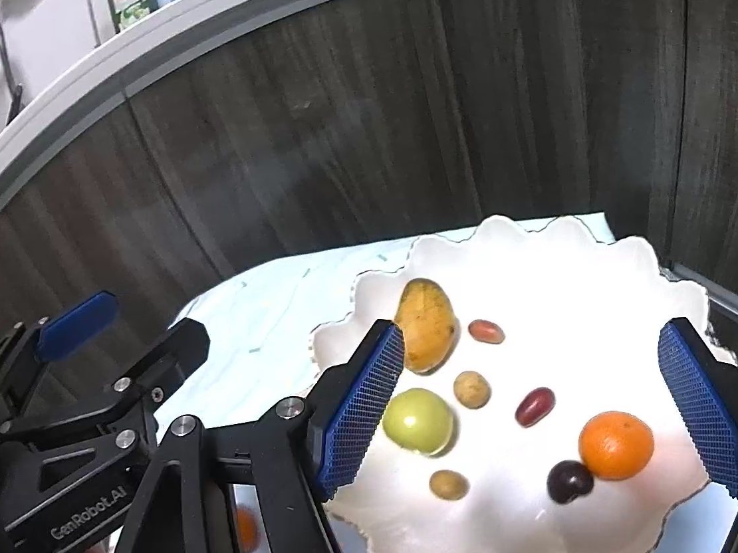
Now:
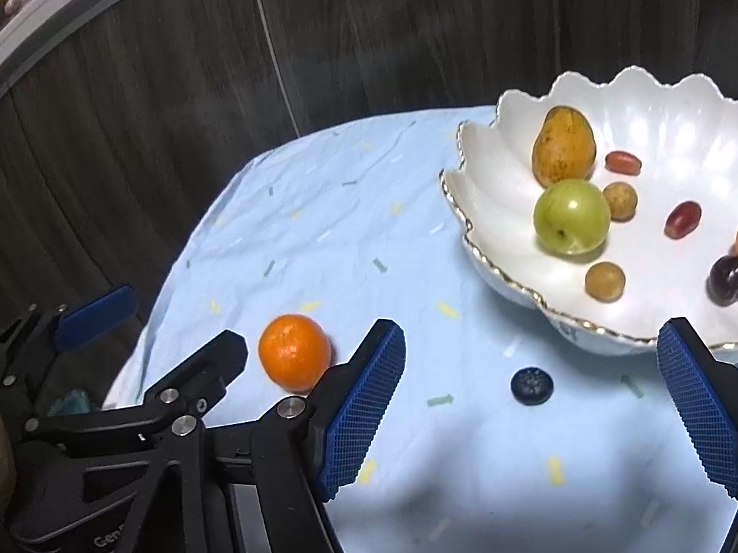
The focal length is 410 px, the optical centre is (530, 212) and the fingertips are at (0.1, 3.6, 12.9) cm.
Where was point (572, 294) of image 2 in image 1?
[417, 497]
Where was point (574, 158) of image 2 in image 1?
[424, 348]
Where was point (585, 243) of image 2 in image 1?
[426, 451]
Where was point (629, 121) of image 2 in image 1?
[493, 280]
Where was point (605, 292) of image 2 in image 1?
[444, 498]
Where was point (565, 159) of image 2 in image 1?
[415, 351]
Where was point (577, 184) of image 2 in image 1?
[418, 391]
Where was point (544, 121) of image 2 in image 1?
[399, 301]
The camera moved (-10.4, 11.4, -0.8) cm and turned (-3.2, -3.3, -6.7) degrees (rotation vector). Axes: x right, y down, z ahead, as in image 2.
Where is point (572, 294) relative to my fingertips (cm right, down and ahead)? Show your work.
In image 1: (417, 497)
Lens distortion: too large to triangulate
Depth by eye ≈ 23.9 cm
Right of the camera = (x - centre x) * depth / focal length = (572 - 530) * 23.9 / 410 = 2.4 cm
Down from the camera = (y - centre y) * depth / focal length = (294 - 212) * 23.9 / 410 = 4.8 cm
From the fingertips = (right, down, depth) - fingertips = (2.4, 4.8, 23.9) - (0.1, 3.6, 12.9) = (2.3, 1.2, 11.0) cm
Between the fingers? no
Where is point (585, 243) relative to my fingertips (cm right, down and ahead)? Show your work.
In image 1: (426, 451)
Lens distortion: too large to triangulate
Depth by eye ≈ 24.6 cm
Right of the camera = (x - centre x) * depth / focal length = (585 - 530) * 24.6 / 410 = 3.3 cm
Down from the camera = (y - centre y) * depth / focal length = (243 - 212) * 24.6 / 410 = 1.9 cm
From the fingertips = (right, down, depth) - fingertips = (3.3, 1.9, 24.6) - (0.1, 3.6, 12.9) = (3.2, -1.7, 11.7) cm
Between the fingers? no
